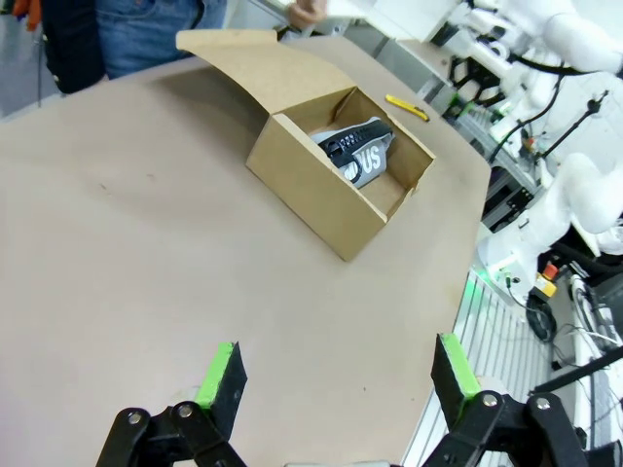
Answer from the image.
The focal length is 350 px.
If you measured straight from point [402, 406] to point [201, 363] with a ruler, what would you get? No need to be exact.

228 mm

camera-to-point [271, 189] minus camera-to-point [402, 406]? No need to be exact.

82 mm

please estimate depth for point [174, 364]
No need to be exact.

276 mm

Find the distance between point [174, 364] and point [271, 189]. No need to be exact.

248 mm

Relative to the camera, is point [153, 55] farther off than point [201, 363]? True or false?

true

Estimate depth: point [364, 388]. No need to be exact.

352 mm

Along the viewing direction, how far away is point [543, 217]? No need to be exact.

723 mm

